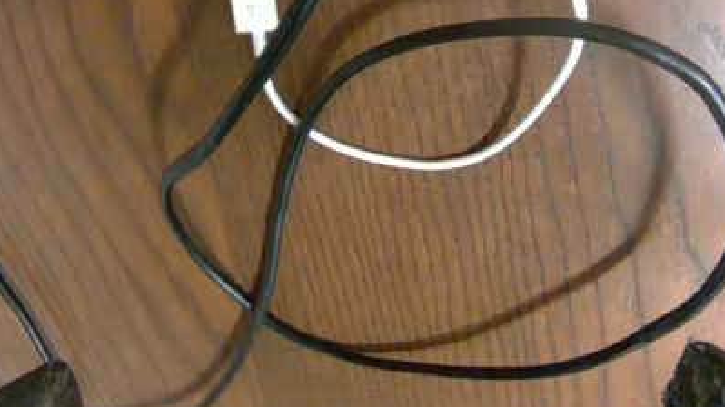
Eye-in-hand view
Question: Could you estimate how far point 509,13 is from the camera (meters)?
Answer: 0.174 m

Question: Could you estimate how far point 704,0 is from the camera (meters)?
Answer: 0.163 m

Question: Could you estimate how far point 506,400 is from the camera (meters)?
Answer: 0.239 m

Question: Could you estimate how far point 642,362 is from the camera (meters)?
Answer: 0.218 m

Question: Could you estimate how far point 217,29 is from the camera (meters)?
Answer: 0.196 m

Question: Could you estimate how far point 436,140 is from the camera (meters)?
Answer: 0.197 m

